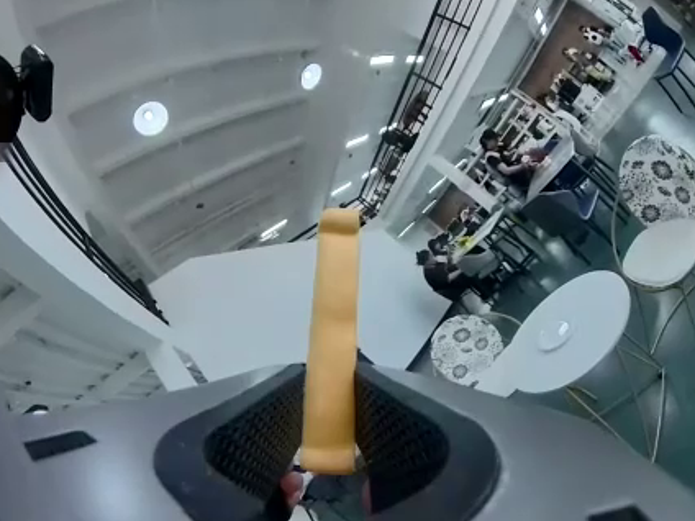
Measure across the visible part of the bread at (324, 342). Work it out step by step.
Real size: about 2.1 cm
Endpoints: (308, 342), (355, 342)
Size in the image = 355 - 308 = 47 px
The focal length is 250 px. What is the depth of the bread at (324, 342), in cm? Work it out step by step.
Distance from the camera = focal length * real size / size in the image = 250 * 2.1 / 47 = 11.2 cm
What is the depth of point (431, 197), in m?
6.777
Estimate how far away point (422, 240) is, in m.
6.754
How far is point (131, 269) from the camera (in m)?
4.412
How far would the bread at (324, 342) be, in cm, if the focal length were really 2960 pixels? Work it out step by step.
Distance from the camera = focal length * real size / size in the image = 2960 * 2.1 / 47 = 132.3 cm
